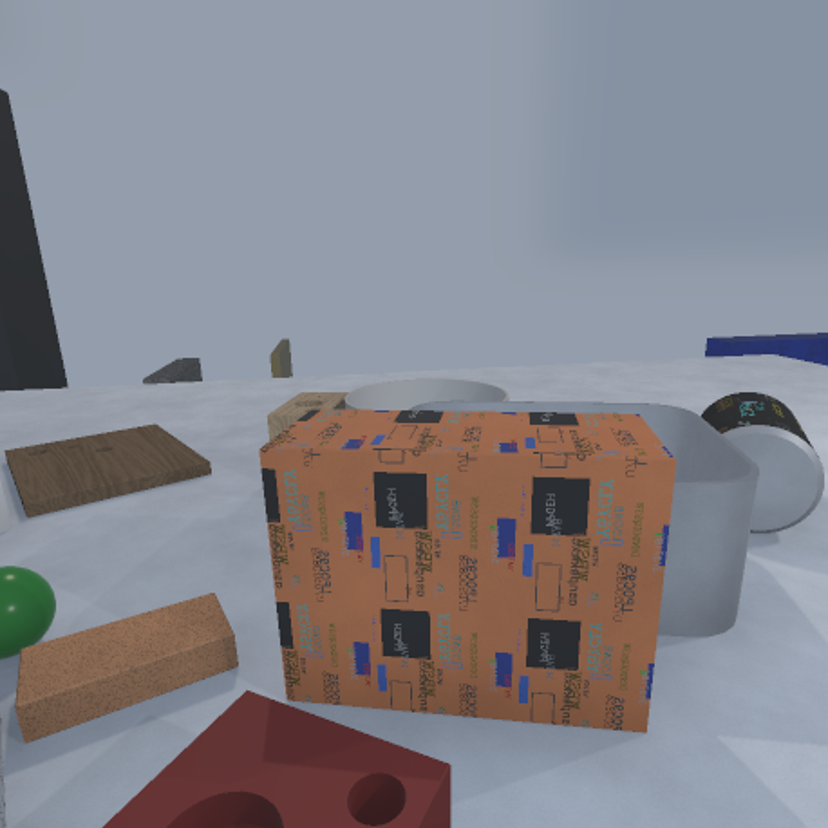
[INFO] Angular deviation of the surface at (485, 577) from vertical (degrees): 0
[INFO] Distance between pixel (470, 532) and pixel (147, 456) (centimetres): 41.8
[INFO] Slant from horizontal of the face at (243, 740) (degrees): 0
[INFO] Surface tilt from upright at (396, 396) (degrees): 5
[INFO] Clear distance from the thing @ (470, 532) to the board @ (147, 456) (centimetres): 26.1
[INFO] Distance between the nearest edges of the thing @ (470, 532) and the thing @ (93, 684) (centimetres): 3.0
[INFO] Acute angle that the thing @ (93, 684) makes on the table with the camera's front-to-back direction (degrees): 60
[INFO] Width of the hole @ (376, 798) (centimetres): 1.6
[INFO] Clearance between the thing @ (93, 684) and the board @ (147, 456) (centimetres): 21.5
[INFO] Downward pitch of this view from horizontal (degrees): 15
